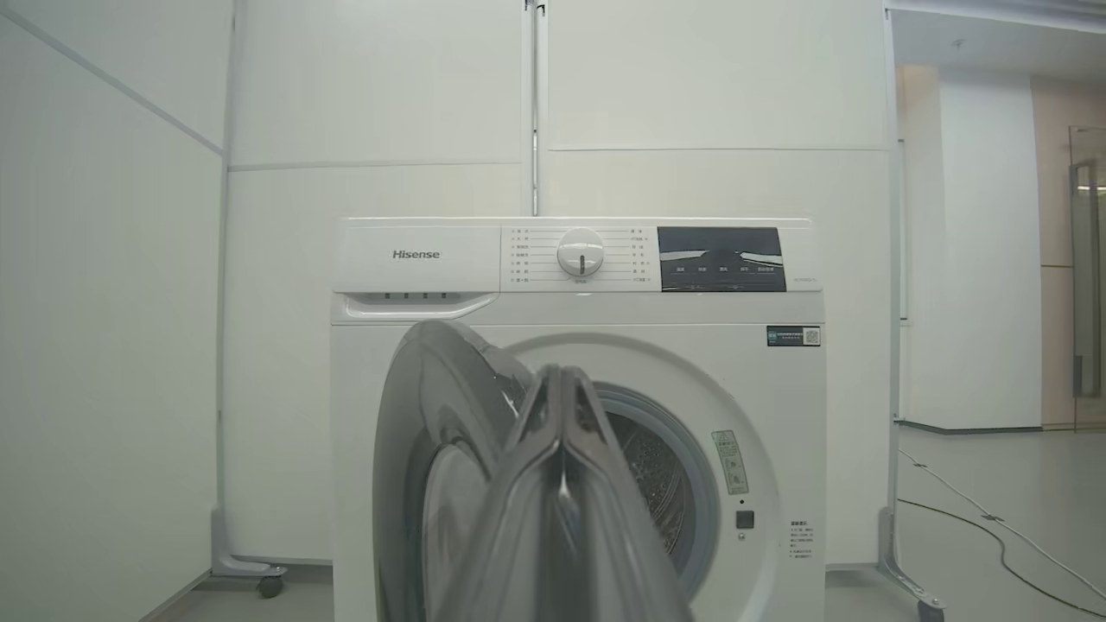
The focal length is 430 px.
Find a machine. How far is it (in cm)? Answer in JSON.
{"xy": [578, 276], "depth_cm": 45.5}
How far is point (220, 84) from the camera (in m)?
1.013
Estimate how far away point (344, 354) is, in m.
0.443
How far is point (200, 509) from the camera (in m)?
1.023
